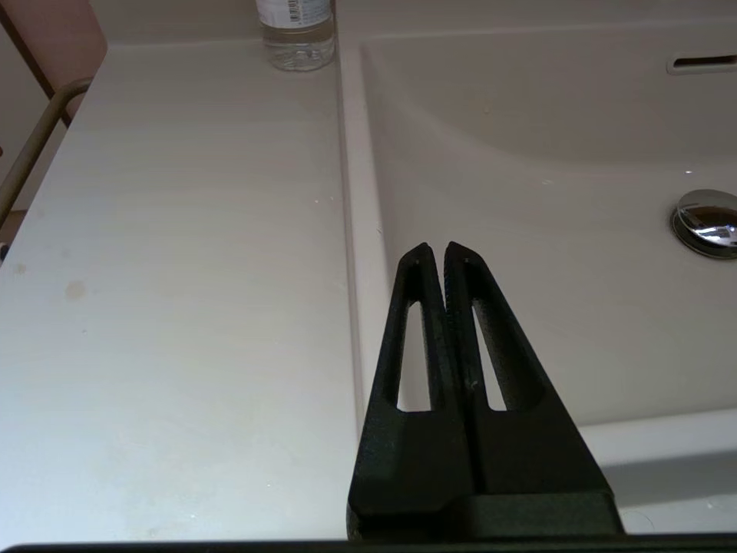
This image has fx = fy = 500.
- distant one of the spot at column 249, row 336, the spot at column 695, row 508: spot at column 249, row 336
- distance camera to the spot at column 477, row 97 (meters): 0.414
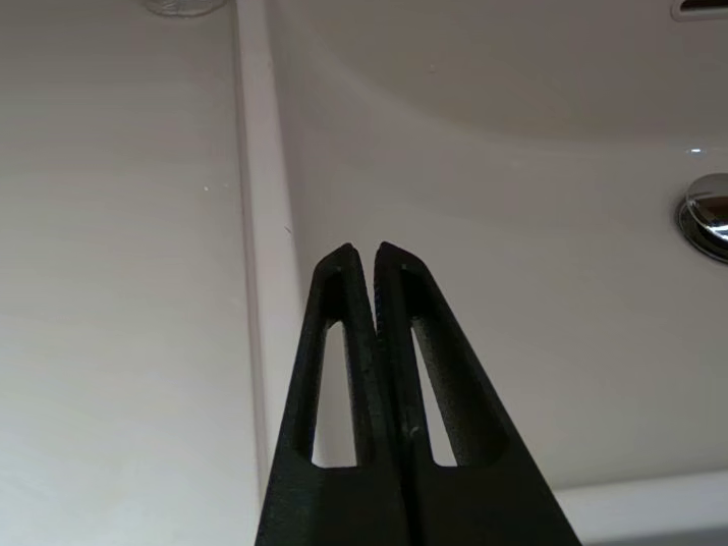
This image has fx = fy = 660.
- distant one of the spot at column 33, row 395, the spot at column 99, row 162: spot at column 99, row 162
- distance camera to the spot at column 252, row 71 (meters): 0.356
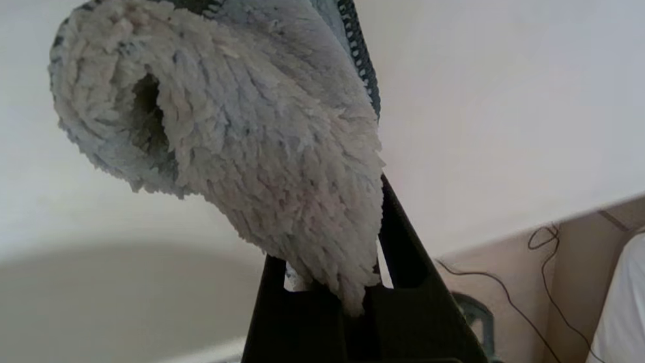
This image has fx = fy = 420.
- distant one of the spot at column 635, row 186, the spot at column 576, row 294: spot at column 576, row 294
- distance camera to the spot at column 601, row 44 (meters): 0.258
